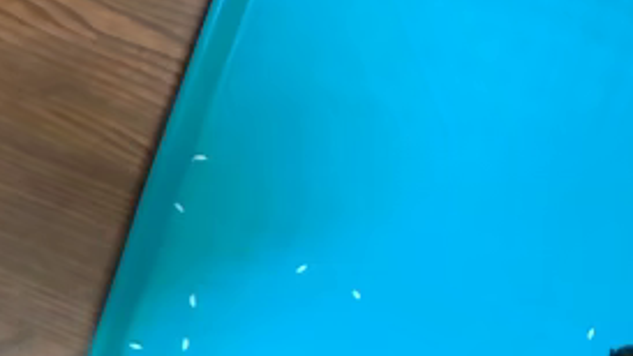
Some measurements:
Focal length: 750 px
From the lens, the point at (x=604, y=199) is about 15.3 in away.
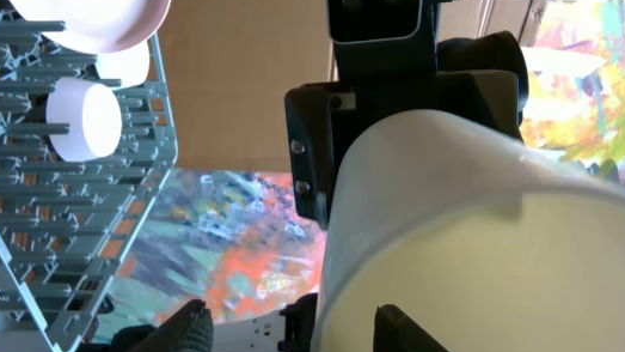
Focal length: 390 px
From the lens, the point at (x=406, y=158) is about 4.1 in away.
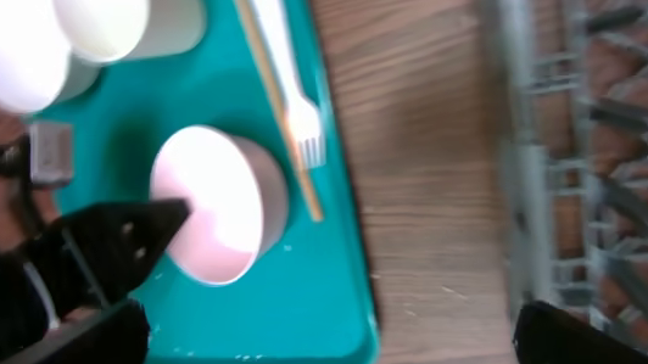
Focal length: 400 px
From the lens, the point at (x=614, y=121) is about 9.8 in away.
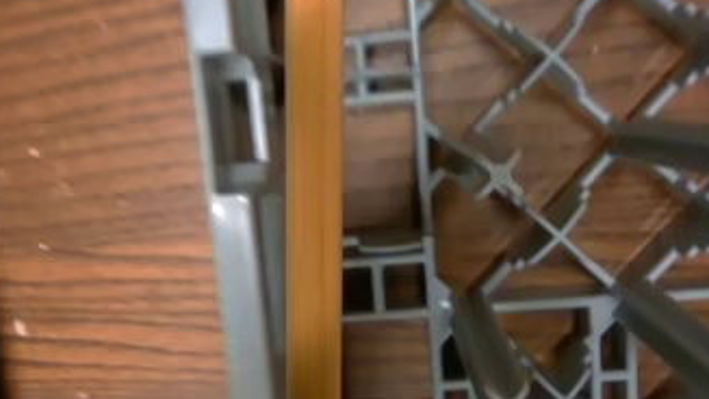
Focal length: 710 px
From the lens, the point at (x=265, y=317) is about 5.9 in away.
